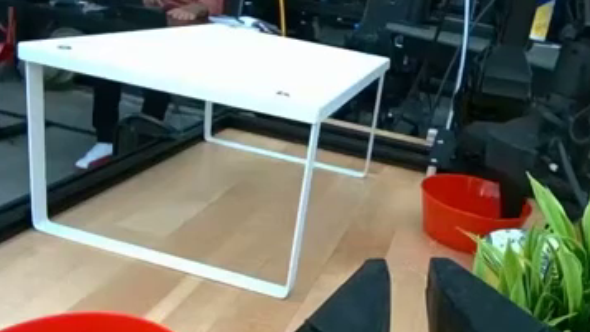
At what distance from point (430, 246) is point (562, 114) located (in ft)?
0.61

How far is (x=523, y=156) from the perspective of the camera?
0.45m

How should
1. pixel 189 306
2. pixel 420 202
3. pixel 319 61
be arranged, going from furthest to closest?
pixel 420 202, pixel 319 61, pixel 189 306

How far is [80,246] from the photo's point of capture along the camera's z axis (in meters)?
0.46

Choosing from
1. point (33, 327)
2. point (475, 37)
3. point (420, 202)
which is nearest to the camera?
point (33, 327)

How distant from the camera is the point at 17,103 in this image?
3.74m

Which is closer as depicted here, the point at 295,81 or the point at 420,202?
the point at 295,81

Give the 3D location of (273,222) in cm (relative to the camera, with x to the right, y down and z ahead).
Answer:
(-2.0, 5.7, 54.7)

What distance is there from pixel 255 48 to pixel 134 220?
8.33 inches

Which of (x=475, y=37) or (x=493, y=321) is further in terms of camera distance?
(x=475, y=37)

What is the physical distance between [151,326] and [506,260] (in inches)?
7.42

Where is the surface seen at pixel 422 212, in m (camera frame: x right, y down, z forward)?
(0.150, 0.055, 0.614)

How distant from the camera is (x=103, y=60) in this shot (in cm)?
41.5

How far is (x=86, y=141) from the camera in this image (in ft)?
10.70

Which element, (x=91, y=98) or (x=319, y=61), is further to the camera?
(x=91, y=98)

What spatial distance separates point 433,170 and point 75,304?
0.50 meters

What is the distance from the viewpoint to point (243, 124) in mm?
841

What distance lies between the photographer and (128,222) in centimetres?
51.1

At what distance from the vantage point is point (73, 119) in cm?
363.4

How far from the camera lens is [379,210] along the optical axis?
23.80 inches

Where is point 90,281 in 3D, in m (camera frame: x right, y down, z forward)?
(-0.152, 0.087, 0.416)

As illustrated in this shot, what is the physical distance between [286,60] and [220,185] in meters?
0.17

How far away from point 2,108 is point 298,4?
198.6cm
